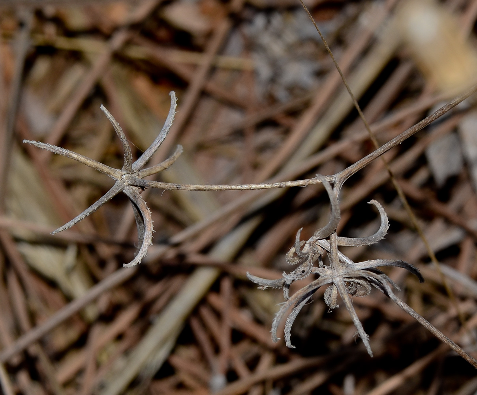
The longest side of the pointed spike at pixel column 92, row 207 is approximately 12 mm.
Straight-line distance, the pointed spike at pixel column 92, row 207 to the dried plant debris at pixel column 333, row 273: 35 mm.
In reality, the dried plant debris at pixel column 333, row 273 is 21 mm wide.
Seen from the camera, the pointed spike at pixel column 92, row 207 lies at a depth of 75 mm.
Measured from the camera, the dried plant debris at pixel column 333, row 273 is 75 mm away.
